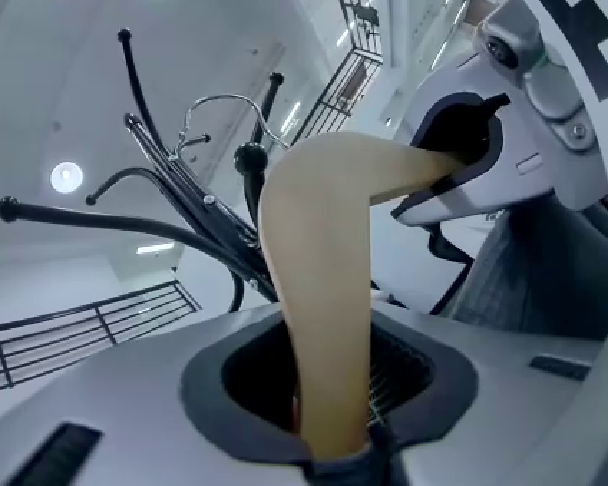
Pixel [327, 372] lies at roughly 92 millimetres from the camera.
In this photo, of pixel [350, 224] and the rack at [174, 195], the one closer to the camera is pixel [350, 224].
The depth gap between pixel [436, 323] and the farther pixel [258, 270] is 132 millimetres.
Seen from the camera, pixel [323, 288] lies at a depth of 94 millimetres.
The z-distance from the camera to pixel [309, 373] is 93 millimetres.
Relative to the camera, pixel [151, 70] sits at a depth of 2555 millimetres.
